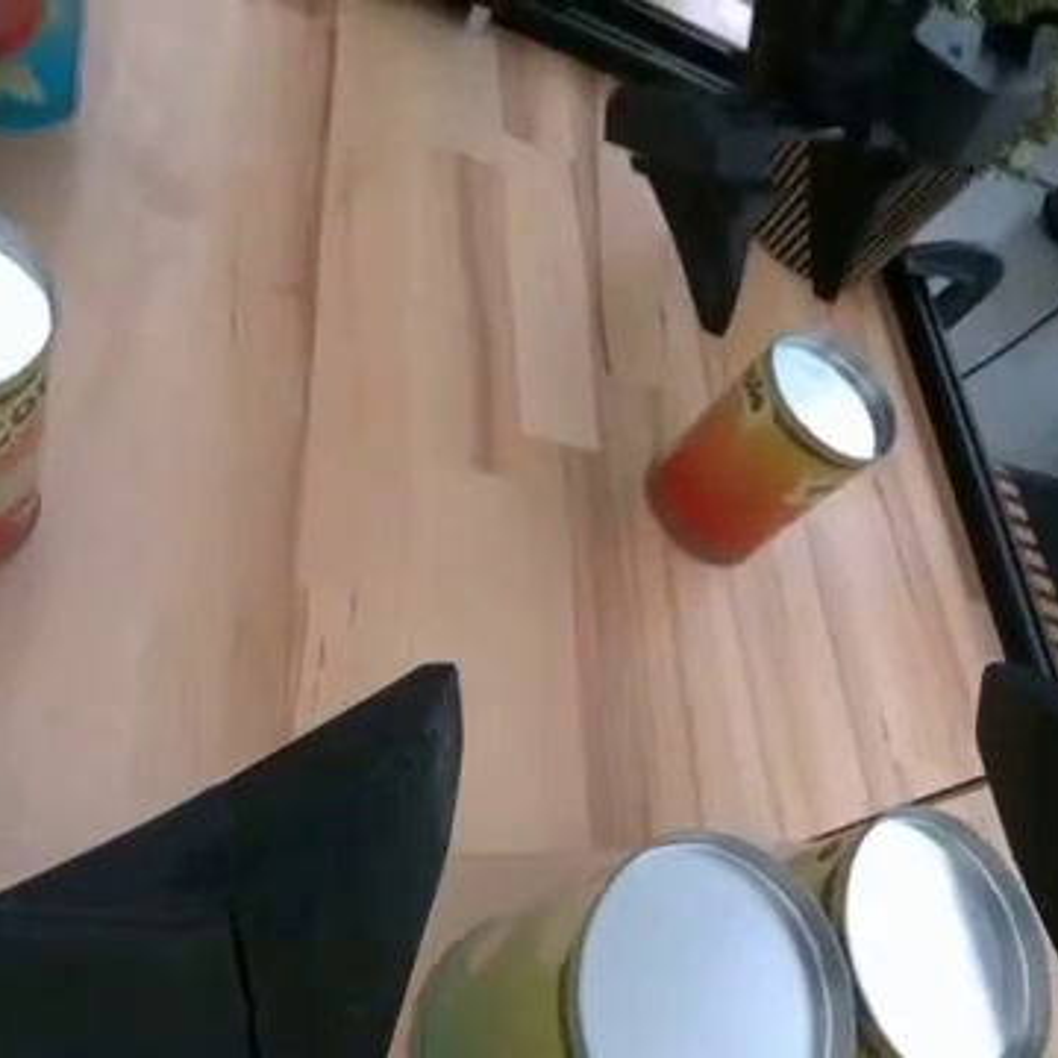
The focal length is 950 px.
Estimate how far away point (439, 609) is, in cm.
36.5
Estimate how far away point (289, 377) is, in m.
0.38
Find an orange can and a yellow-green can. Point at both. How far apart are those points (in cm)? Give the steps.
Orange can: at (792, 430), depth ≈ 38.2 cm
Yellow-green can: at (674, 959), depth ≈ 19.6 cm
Gap across the image ≈ 14.0 cm
Depth gap = 38.2 - 19.6 = 18.6 cm
Distance = sqrt(gap across the image^2 + depth gap^2) = sqrt(14.0^2 + 18.6^2) = 23.3 cm
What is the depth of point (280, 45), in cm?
47.1
